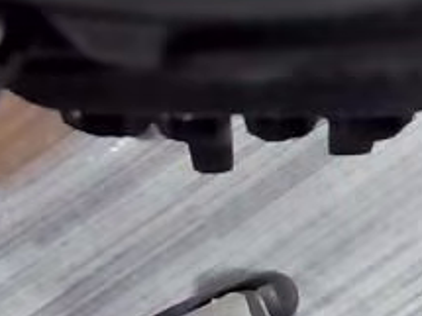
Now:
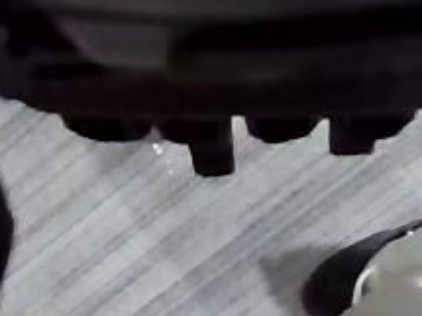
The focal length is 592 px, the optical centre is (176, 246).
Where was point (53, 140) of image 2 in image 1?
out of view
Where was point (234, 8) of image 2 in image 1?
on the gripper
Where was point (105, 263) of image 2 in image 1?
out of view
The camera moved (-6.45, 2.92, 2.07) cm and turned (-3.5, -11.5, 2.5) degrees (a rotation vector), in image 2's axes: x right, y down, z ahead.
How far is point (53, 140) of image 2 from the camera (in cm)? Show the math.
In image 1: out of view, so can't triangulate
Estimated depth ≈ 74.8 cm
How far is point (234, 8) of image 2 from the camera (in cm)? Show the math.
In image 1: it moves with the camera, so can't triangulate
Estimated depth ≈ 4.8 cm
